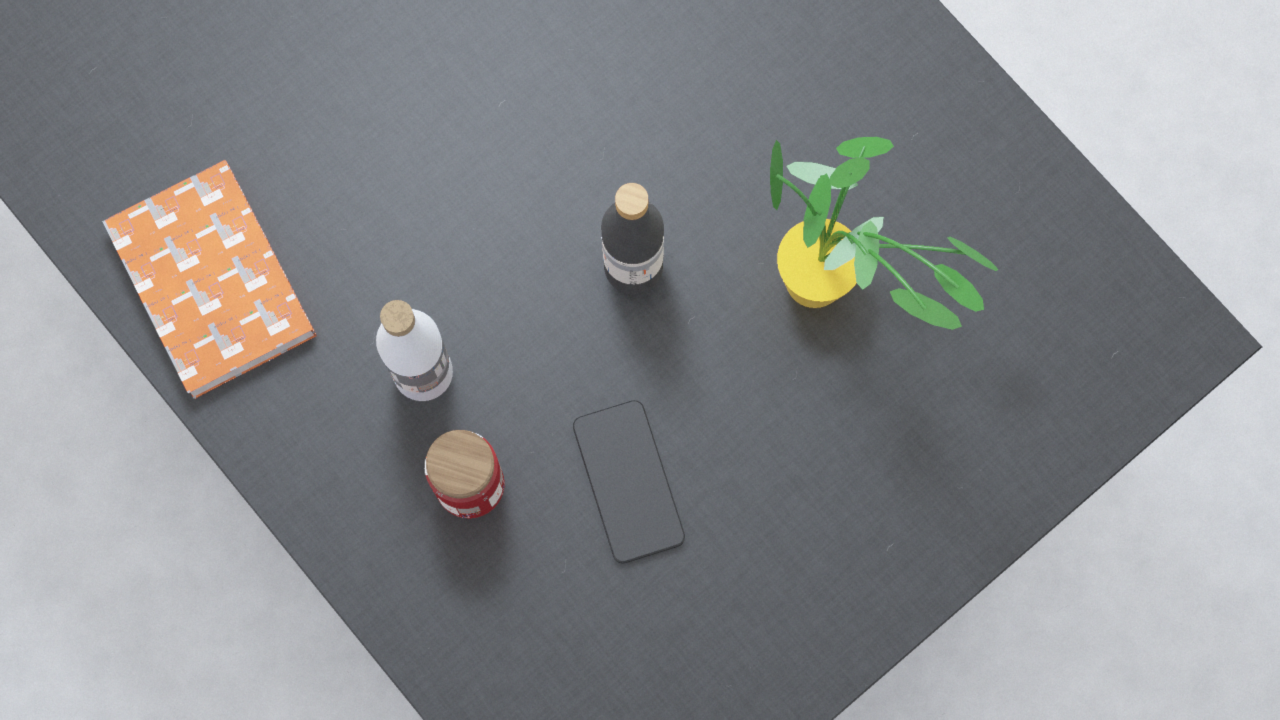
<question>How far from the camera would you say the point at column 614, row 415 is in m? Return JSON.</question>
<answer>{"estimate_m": 2.15}</answer>
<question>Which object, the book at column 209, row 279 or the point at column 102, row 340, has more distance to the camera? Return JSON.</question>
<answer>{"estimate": "point at column 102, row 340"}</answer>
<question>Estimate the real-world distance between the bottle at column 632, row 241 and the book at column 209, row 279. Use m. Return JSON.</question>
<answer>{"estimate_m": 0.44}</answer>
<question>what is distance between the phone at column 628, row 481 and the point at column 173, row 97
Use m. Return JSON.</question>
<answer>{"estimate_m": 0.62}</answer>
